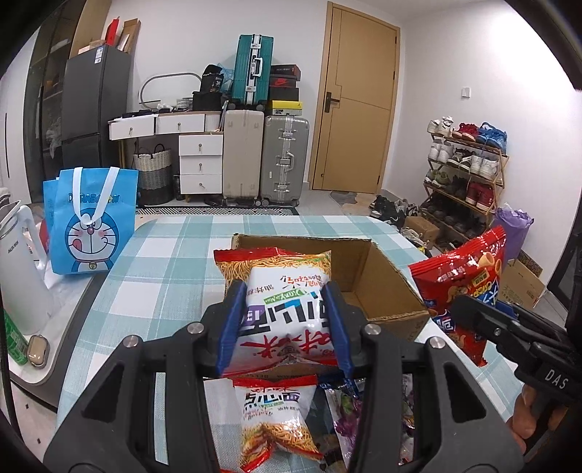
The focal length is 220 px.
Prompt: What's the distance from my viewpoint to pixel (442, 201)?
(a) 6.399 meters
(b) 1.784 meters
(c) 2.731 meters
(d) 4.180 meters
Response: (b)

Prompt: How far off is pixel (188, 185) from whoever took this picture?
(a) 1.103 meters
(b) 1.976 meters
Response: (b)

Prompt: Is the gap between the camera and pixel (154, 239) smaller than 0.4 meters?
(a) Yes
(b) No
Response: (b)

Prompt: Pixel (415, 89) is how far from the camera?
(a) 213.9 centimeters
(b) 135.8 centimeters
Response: (a)

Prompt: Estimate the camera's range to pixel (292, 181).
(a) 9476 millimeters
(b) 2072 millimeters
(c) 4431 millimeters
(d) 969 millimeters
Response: (b)

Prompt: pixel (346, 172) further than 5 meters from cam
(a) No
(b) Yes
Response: (a)

